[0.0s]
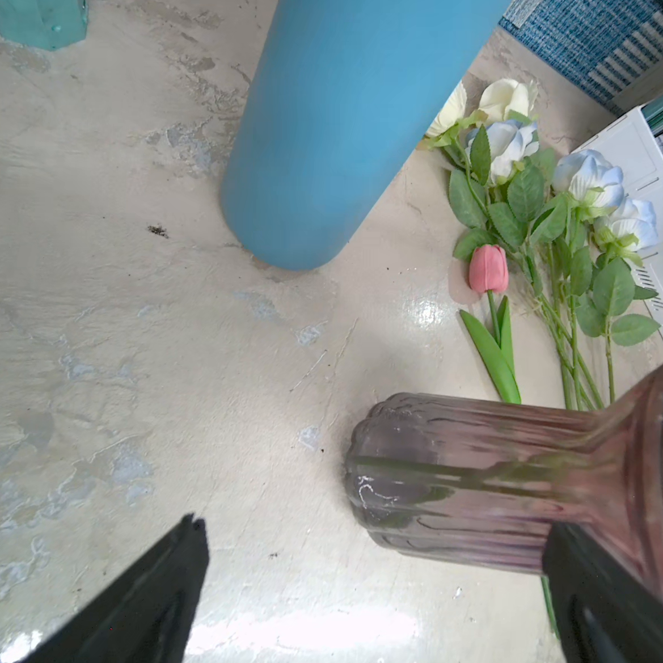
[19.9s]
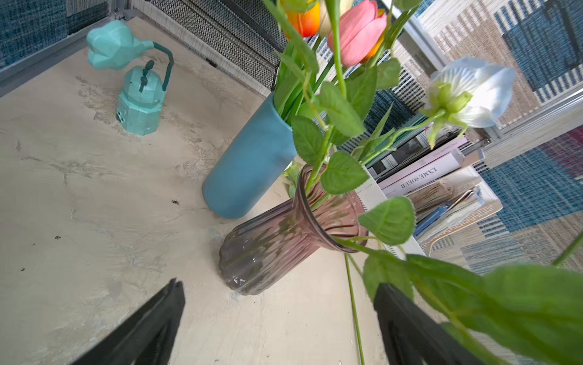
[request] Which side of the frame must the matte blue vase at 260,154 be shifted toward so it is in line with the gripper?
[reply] Right.
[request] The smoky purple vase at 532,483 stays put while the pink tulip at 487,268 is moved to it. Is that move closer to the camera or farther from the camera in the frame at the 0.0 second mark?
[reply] Closer.
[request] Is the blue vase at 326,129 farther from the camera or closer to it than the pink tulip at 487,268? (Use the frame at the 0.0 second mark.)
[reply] Closer.
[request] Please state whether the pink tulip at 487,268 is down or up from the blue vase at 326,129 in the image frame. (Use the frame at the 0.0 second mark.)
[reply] Down.
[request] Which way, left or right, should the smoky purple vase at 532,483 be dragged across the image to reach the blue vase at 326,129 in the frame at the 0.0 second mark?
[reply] Left.
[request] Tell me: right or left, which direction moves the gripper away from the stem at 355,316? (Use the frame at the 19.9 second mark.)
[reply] Left.
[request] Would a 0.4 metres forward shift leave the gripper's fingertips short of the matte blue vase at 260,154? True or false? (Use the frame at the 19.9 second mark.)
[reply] False.
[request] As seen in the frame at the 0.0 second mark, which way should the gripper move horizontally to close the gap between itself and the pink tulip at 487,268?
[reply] Right.
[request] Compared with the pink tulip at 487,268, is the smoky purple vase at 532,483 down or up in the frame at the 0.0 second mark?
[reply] Down.
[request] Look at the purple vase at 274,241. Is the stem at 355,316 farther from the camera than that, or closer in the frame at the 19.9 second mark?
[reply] Farther.
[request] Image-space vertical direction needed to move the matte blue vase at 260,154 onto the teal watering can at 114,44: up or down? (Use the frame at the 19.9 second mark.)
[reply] Up.
